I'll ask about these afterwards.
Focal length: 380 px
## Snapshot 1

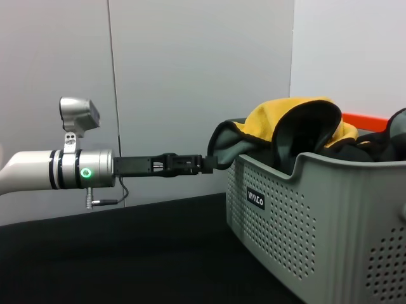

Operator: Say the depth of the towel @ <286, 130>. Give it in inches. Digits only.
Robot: 19.6
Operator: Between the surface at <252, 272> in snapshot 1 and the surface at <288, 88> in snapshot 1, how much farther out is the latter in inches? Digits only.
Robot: 13.0
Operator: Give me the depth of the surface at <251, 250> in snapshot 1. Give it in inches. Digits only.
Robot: 22.8
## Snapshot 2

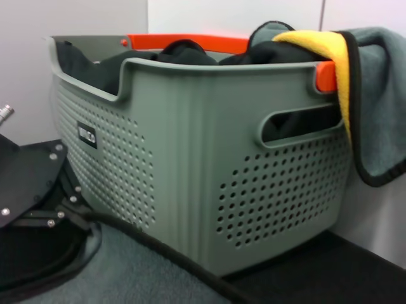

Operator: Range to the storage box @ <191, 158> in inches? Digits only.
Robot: 11.0
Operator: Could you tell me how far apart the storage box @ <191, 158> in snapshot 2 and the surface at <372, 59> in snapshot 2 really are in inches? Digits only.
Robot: 6.8
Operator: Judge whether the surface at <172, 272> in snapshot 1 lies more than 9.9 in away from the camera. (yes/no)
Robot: Yes.
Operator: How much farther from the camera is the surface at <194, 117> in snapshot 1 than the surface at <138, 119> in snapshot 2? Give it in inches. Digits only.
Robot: 19.9
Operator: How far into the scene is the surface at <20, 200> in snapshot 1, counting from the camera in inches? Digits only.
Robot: 28.8
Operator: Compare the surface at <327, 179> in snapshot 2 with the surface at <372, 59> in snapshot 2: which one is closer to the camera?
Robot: surface at <372, 59> in snapshot 2
